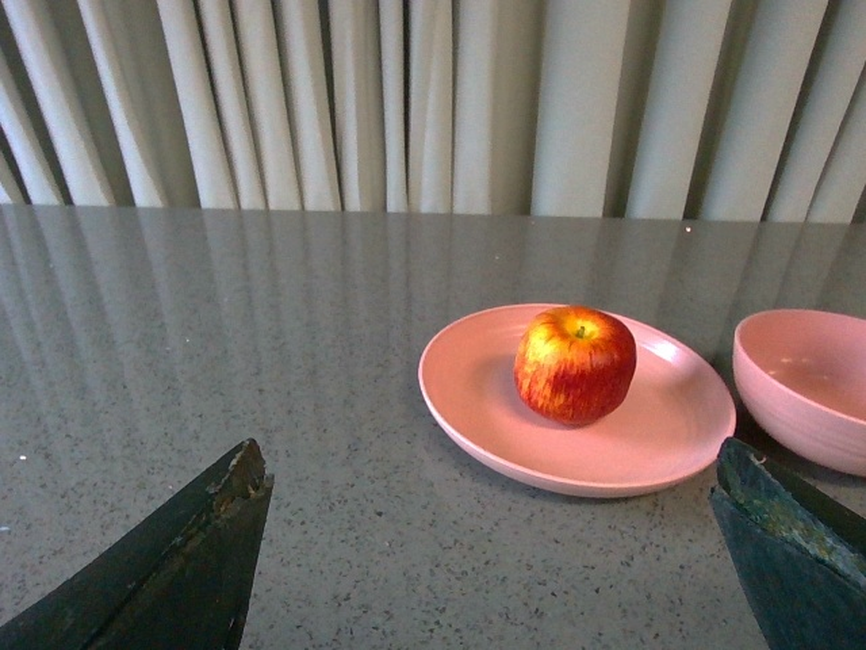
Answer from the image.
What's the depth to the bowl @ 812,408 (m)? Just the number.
0.276
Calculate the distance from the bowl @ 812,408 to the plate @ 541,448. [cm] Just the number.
14.1
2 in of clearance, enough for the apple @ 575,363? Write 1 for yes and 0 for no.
0
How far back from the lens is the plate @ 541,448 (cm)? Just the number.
31.9
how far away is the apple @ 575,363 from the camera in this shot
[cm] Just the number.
30.2
